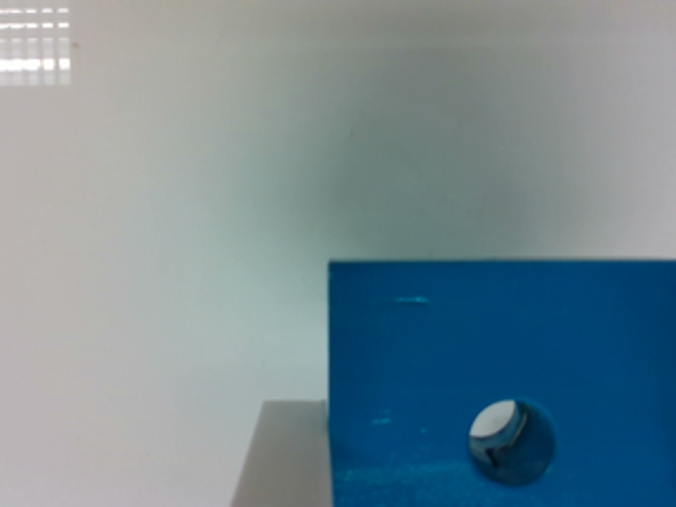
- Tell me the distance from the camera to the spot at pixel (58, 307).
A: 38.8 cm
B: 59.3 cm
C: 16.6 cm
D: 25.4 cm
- D: 25.4 cm
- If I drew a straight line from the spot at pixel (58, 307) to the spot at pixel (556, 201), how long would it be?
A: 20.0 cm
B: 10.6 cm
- A: 20.0 cm
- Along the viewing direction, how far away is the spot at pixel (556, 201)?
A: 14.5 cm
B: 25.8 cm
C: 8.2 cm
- B: 25.8 cm
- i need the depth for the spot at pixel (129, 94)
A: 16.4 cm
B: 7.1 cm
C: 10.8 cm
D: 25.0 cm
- D: 25.0 cm
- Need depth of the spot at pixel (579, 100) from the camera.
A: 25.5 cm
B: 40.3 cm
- A: 25.5 cm
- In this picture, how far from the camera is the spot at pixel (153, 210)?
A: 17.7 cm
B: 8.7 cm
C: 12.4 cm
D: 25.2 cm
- D: 25.2 cm
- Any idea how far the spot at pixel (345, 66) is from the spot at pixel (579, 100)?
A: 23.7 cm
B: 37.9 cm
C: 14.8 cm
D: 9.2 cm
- D: 9.2 cm
